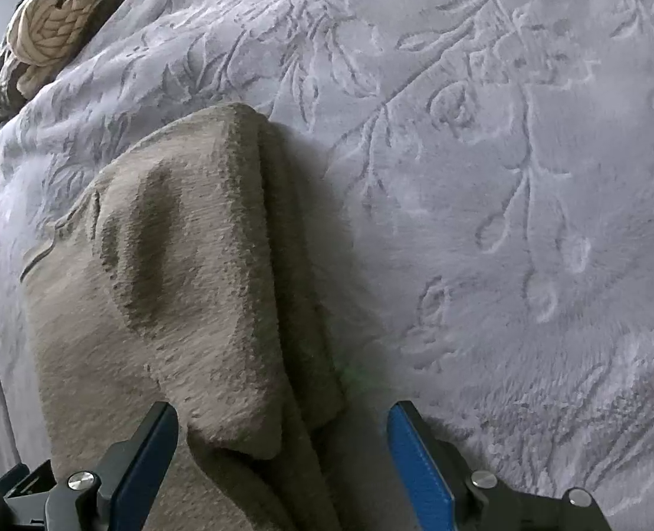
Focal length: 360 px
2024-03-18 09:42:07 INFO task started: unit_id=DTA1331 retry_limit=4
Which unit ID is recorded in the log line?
DTA1331
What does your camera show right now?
A crumpled brown cloth lies on a pale embossed blanket, with my two gripper fingers reaching in from the bottom edge.
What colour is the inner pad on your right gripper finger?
Blue.
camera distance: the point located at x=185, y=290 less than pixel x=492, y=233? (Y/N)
N
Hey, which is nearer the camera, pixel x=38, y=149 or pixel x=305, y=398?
pixel x=305, y=398
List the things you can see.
I can see a folded piece of cloth, a blanket with a raised floral pattern, my gripper's fingers, and a braided item in the top left corner.
